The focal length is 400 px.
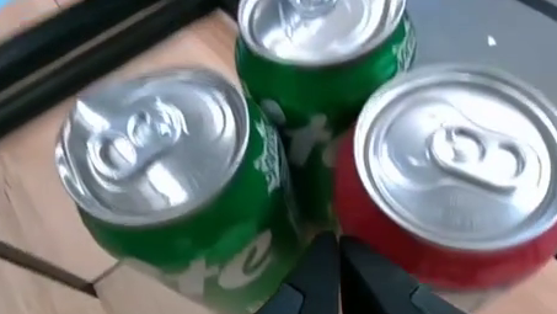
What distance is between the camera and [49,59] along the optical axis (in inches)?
15.57

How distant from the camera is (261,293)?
0.506ft

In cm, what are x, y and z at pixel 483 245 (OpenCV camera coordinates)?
(4.7, 2.0, 8.6)

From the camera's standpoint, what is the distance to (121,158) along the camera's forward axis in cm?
10.7

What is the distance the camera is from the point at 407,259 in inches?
3.73

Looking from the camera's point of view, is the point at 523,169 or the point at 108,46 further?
the point at 108,46

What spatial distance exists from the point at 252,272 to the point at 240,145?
5.0 centimetres

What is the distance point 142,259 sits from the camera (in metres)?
0.110

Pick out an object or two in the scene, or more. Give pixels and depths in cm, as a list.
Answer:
- red can [467, 180]: 9.5 cm

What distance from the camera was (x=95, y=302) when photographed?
271mm

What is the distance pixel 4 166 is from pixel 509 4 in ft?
5.746

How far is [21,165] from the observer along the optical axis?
1.137 ft

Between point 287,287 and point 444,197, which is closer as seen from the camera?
point 287,287

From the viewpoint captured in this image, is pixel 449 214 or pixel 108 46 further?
pixel 108 46

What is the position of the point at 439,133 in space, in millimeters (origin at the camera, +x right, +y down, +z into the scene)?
(42, -6, 100)

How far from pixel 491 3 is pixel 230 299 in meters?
1.779

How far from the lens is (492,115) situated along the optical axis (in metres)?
0.103

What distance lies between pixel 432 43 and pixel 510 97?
5.039ft
